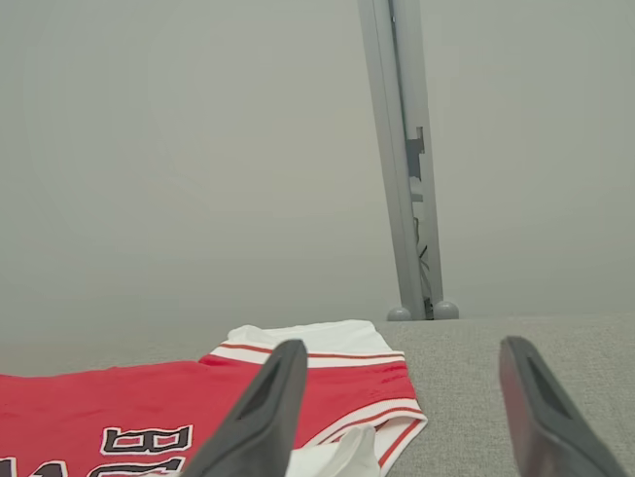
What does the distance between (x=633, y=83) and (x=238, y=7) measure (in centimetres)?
49.4

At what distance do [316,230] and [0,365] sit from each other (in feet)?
1.33

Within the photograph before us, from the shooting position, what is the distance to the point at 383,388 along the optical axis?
0.30 meters

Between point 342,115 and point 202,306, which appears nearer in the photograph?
point 342,115

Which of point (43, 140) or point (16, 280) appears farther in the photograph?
point (16, 280)

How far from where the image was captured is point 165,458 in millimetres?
285

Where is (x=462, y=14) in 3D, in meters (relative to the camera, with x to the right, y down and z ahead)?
(0.173, -0.267, 0.597)

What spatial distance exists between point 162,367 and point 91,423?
0.204 ft

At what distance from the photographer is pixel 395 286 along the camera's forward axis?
0.73 meters

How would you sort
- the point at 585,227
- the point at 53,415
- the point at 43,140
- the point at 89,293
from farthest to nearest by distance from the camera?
the point at 89,293, the point at 43,140, the point at 585,227, the point at 53,415

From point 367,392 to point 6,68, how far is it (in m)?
0.75

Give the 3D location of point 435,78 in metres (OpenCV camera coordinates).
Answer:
(0.149, -0.202, 0.629)

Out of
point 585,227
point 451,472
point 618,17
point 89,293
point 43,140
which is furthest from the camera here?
point 89,293

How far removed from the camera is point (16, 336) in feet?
3.17

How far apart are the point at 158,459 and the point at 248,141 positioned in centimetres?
50.5

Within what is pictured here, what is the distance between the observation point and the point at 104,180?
802 millimetres

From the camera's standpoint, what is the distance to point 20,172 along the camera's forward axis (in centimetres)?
83.9

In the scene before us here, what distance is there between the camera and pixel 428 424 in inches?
10.66

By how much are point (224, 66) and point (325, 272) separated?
30.7 cm

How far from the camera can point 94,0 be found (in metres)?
0.71

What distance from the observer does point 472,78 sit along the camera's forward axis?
61.4cm

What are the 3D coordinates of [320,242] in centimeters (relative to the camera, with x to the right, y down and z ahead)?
(0.4, 0.8, 73.7)

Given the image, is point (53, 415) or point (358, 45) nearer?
point (53, 415)
